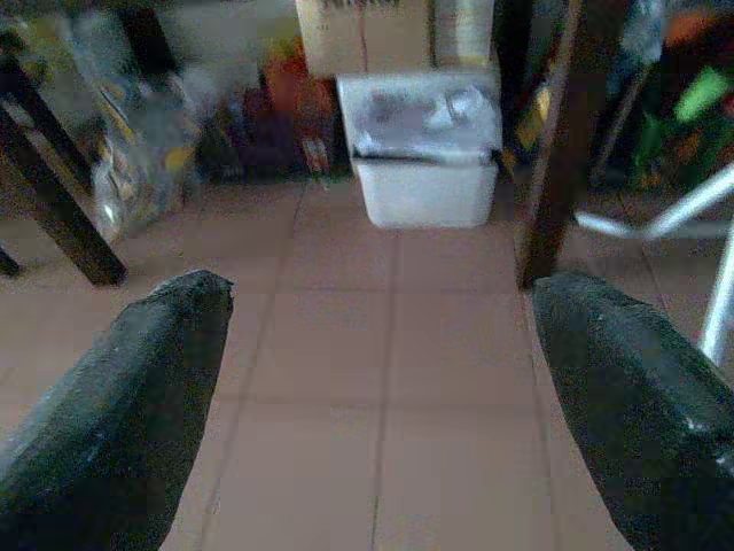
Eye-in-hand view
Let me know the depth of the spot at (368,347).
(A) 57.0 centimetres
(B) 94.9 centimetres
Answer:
B
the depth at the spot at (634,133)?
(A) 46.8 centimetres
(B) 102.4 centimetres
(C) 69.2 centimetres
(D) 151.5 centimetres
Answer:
B
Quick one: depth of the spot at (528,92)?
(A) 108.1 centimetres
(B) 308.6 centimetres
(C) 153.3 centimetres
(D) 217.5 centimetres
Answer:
A
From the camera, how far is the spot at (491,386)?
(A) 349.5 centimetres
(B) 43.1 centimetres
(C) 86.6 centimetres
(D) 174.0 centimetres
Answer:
C
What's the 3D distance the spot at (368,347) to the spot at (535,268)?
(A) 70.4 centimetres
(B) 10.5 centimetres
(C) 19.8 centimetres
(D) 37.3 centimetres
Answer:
D
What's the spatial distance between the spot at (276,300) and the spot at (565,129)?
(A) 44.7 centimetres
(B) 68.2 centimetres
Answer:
B
